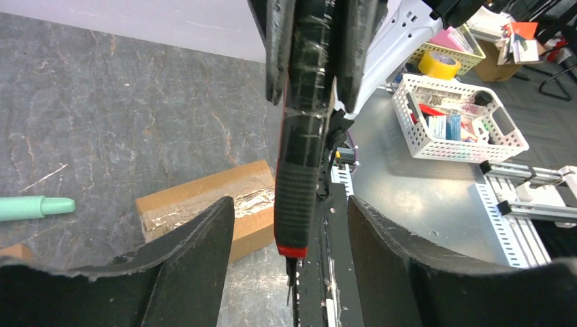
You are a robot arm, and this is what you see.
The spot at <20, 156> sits 0.456 m from the camera.
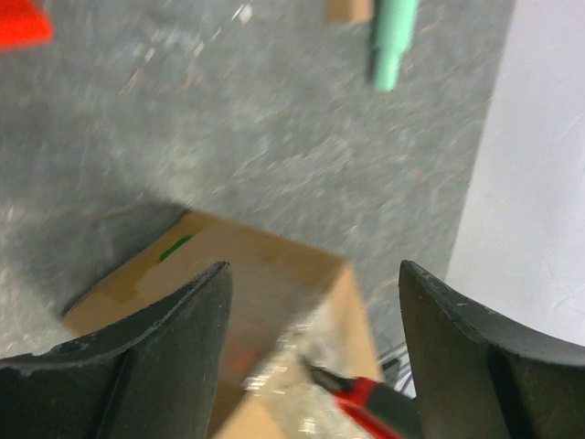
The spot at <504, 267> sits 0.699 m from the camera.
